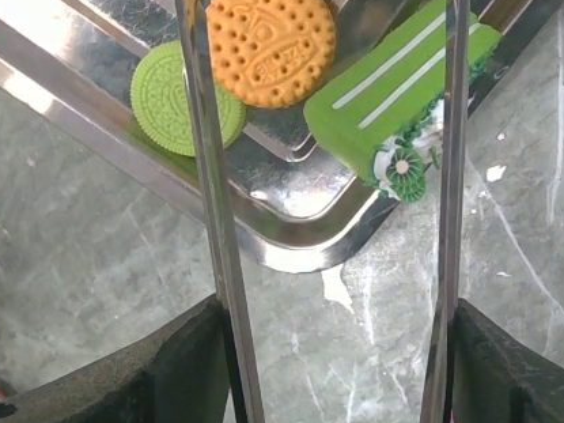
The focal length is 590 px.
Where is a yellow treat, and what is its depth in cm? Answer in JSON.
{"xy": [267, 14], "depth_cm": 21.0}
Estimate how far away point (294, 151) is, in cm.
24.3
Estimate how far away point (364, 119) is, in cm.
19.2
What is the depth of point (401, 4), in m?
0.219
